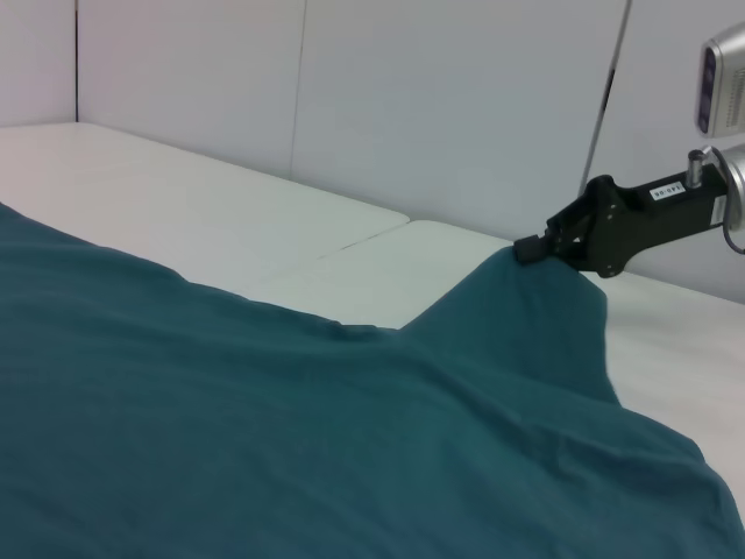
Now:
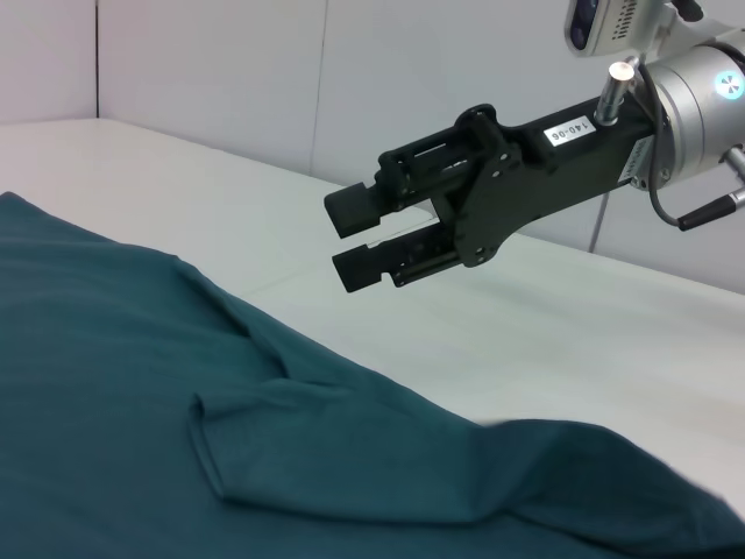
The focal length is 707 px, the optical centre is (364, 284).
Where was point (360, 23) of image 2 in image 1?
[341, 32]
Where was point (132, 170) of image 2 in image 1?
[111, 174]
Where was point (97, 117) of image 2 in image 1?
[76, 121]
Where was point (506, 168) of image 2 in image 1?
moved
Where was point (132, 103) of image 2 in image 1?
[113, 107]
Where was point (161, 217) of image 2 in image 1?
[139, 221]
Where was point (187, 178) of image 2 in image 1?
[167, 183]
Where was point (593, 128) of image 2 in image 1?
moved
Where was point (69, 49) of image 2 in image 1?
[50, 53]
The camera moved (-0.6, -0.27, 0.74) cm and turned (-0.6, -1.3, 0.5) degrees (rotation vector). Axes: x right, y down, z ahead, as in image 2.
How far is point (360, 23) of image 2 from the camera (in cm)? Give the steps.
Same point in image 1: (341, 32)
Lens distortion: small
Without the rotation = (341, 32) rotated by (0.6, 1.3, -0.5) degrees = (355, 24)
Disparity in x = 355 - 360 = -5 px, too small to triangulate
Estimated depth ≈ 87.9 cm
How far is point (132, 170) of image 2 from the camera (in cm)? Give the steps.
Same point in image 1: (111, 174)
Lens distortion: small
Without the rotation = (111, 174) rotated by (0.6, 1.3, -0.5) degrees = (128, 169)
Disparity in x = 128 - 132 = -4 px, too small to triangulate
Estimated depth ≈ 86.4 cm
